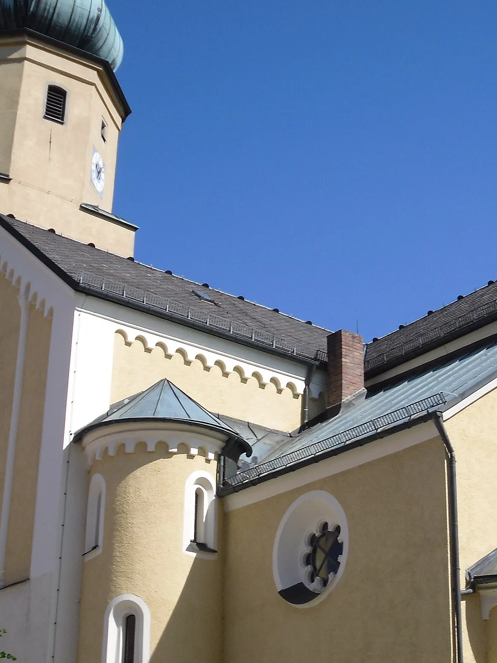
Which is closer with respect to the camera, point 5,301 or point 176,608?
point 176,608

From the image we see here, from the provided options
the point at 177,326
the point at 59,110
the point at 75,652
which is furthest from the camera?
the point at 59,110

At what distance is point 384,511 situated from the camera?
758 inches

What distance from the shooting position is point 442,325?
1143 inches

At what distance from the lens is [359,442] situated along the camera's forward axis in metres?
20.0

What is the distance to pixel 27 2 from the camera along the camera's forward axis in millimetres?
36634

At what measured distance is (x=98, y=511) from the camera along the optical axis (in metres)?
22.4

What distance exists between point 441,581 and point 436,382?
5.72 metres

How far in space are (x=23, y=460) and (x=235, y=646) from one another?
19.6ft

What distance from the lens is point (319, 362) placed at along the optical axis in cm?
2825

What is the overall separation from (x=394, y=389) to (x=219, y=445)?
4.38 metres

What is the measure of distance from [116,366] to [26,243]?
13.0 ft

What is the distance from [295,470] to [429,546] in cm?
382

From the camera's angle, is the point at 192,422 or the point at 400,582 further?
the point at 192,422

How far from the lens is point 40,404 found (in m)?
24.5

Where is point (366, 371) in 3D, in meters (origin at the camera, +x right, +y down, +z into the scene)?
(2.92, 1.00, 29.53)

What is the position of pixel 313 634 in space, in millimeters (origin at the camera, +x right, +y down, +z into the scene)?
(1092, 5101, 20039)

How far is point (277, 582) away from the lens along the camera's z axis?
2118 cm

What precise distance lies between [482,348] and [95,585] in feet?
29.7

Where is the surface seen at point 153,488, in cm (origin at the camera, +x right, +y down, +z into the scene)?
(-174, 287, 2207)

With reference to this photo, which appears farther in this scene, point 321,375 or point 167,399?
point 321,375

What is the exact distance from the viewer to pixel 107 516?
867 inches

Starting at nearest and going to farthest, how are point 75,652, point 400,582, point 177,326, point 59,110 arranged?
point 400,582
point 75,652
point 177,326
point 59,110
